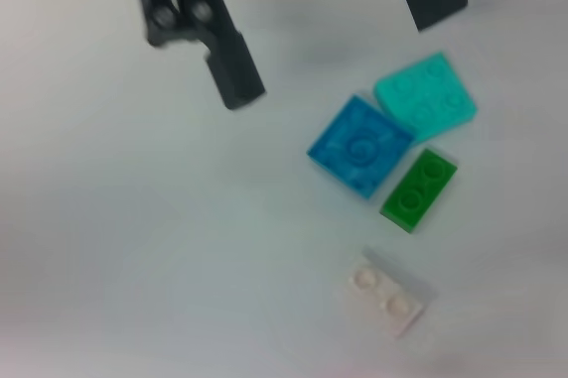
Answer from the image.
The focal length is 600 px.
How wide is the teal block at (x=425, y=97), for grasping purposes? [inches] 1.3 inches
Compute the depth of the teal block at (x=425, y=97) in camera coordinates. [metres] 0.252 metres
